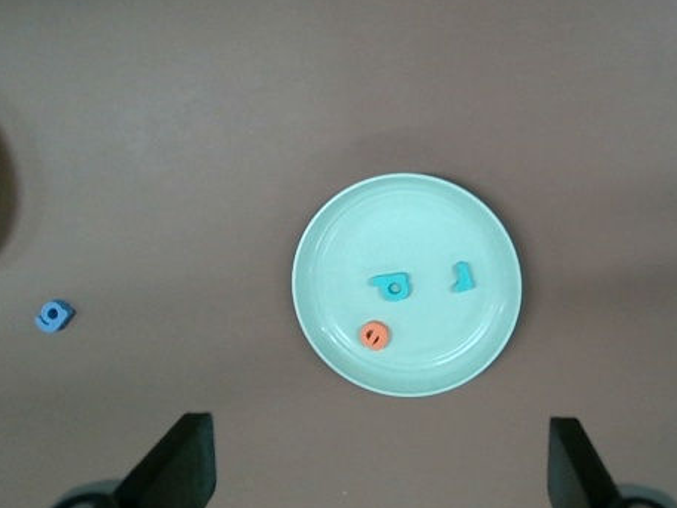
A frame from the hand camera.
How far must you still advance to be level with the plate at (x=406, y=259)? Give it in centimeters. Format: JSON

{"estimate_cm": 34.9}

